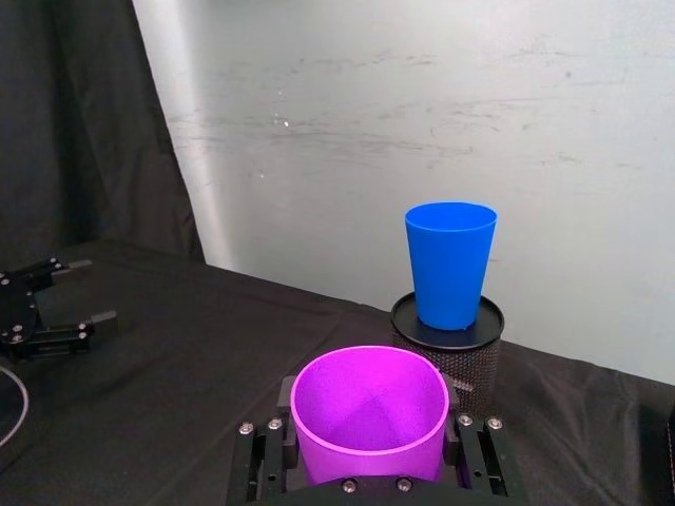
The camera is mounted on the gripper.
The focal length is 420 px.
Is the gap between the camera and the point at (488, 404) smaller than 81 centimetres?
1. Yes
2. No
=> 1
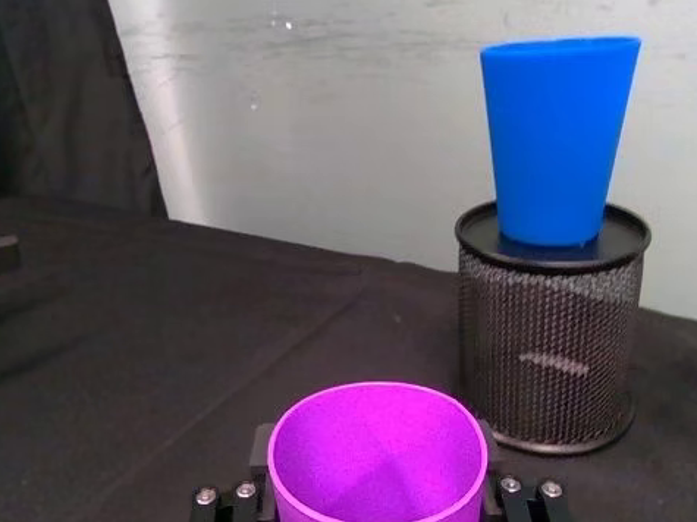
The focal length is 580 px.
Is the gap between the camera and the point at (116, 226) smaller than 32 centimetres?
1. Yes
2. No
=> 2
